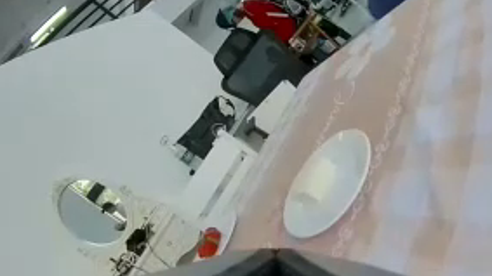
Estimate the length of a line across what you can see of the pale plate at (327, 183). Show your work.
Actual size ≈ 14.7 cm
Edges: (291, 233), (364, 135)
Size in pixels = √((364 - 291)² + (233 - 135)²) = 122 px
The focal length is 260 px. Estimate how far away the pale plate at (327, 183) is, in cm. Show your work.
Distance = focal length × actual size / size in pixels = 260 × 14.7 / 122 = 31.3 cm
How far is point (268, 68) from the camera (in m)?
1.656
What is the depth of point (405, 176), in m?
0.212
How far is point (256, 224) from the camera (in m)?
0.414
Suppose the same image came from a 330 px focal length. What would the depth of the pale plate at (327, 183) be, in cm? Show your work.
Distance = focal length × actual size / size in pixels = 330 × 14.7 / 122 = 39.8 cm
